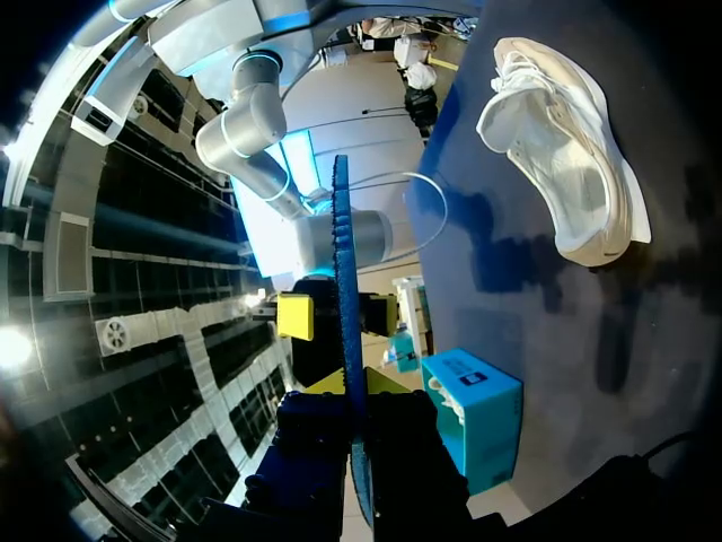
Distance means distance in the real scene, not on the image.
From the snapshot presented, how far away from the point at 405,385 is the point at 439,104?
2.99 meters

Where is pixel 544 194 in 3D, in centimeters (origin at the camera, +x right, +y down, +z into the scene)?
(18.1, -8.0, 17.1)

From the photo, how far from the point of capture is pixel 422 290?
1966 mm

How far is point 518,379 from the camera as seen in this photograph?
0.38 meters

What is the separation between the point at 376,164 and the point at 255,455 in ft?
20.24

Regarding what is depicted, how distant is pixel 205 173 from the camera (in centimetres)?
423.6

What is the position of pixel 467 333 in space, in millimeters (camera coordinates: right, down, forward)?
(319, 168, 637)

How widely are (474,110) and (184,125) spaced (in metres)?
5.84

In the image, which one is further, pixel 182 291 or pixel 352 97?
pixel 182 291

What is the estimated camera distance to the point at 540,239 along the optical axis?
28.2 cm

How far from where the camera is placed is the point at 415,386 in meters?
2.53

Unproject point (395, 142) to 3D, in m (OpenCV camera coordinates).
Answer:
(0.366, -1.339, 2.108)

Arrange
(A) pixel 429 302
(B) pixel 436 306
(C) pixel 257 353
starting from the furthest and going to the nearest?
(C) pixel 257 353, (A) pixel 429 302, (B) pixel 436 306

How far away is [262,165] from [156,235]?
4203 millimetres

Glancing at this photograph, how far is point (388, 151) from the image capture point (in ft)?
6.97

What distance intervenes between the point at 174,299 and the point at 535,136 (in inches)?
183.21

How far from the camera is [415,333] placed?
183.2 cm

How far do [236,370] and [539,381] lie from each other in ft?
17.91

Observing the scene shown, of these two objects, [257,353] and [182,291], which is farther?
[257,353]

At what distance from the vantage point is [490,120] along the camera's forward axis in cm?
13.7

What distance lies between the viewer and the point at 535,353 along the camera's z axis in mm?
323

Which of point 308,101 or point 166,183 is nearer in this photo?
point 308,101

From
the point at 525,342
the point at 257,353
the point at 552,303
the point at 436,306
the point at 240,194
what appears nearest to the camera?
the point at 552,303
